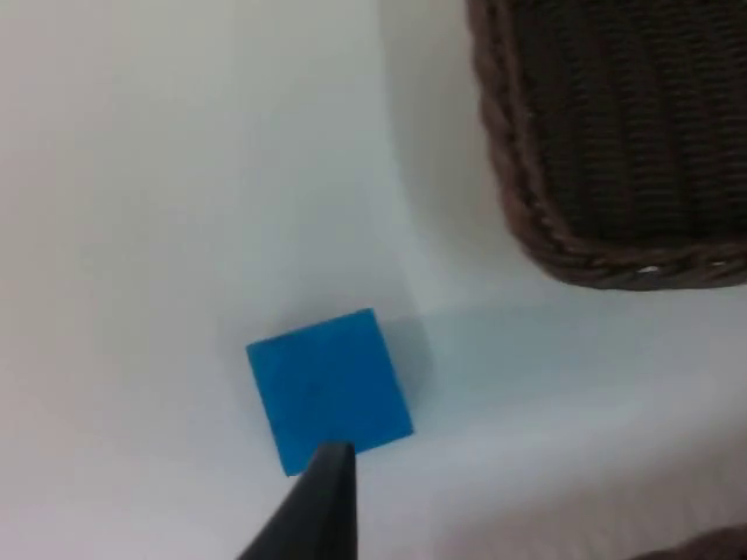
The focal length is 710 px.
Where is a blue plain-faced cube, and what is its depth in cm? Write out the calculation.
Location: (325, 378)
Endpoints: (267, 411), (392, 369)
Size in pixels = √((392 − 267)² + (411 − 369)²) = 132 px
True size ≈ 4.7 cm
Distance from the camera = focal length × true size / size in pixels = 710 × 4.7 / 132 = 25.3 cm
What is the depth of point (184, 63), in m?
0.334
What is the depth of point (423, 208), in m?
0.329
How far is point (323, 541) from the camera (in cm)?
8.0
